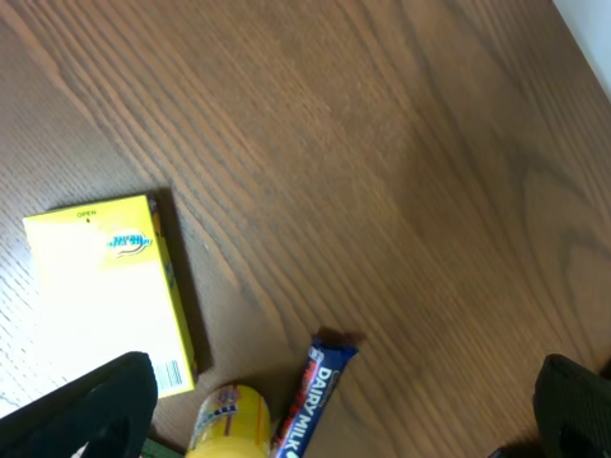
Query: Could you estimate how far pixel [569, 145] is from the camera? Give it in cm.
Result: Pixel [569, 145] sits about 34.2 cm away.
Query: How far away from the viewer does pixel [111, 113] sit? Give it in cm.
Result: Estimated at 31.2 cm.
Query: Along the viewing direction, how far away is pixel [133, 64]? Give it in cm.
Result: About 30.9 cm.
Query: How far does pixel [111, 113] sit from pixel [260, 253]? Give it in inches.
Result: The distance is about 5.9 in.
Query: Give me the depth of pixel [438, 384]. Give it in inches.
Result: Depth: 14.1 in.
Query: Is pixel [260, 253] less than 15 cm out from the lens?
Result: No
